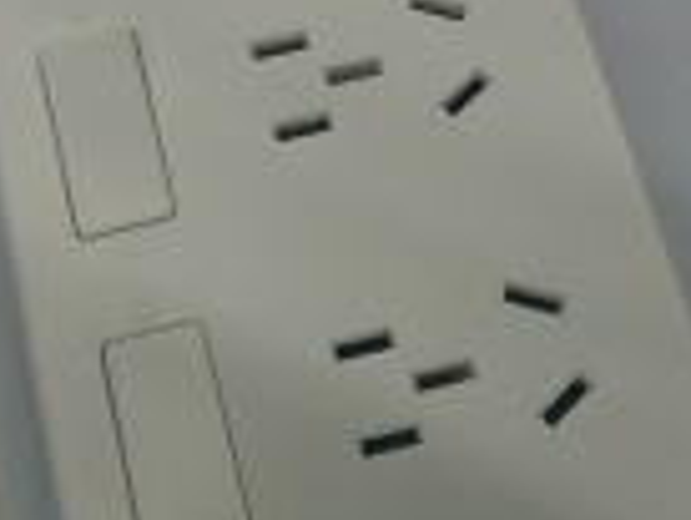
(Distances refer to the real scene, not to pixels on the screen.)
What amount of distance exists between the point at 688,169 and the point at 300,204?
69 millimetres

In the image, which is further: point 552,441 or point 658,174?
point 658,174

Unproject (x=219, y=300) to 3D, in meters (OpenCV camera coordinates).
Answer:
(-0.017, 0.005, 0.142)

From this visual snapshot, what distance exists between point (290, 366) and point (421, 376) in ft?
0.055

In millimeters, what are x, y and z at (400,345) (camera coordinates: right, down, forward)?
(7, 11, 143)

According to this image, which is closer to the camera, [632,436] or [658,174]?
[632,436]

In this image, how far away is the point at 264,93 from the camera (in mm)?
151

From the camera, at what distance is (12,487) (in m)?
0.157

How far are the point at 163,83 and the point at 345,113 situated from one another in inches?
1.00

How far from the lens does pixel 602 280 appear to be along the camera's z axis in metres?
0.147

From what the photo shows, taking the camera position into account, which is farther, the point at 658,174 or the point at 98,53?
the point at 658,174

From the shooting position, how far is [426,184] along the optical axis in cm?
14.9

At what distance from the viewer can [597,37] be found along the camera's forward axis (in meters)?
0.185

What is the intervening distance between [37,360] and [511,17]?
81mm

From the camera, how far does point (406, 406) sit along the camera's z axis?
14.1cm

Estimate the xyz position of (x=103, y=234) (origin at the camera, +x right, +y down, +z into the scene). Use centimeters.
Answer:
(-3.3, -0.3, 14.4)

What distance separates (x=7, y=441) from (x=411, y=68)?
3.16 inches

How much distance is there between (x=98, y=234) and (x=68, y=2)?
0.035 metres

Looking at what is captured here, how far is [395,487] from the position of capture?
0.138 meters

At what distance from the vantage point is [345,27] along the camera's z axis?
155mm

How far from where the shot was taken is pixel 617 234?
149 mm
